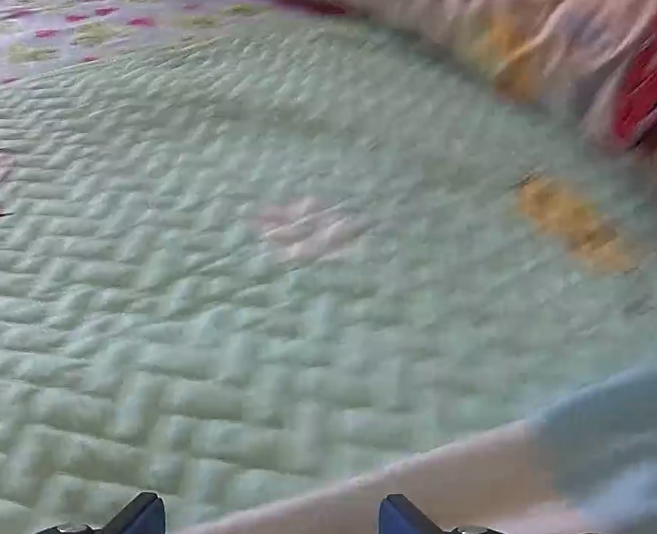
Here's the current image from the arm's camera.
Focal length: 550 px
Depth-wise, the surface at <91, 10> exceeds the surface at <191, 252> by 13.1in.
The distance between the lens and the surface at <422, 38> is 21.4in.
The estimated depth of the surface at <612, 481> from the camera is 7.7in.
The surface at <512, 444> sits 7.9in from the camera.
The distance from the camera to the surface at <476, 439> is 7.9in.
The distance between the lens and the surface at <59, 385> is 7.3in.
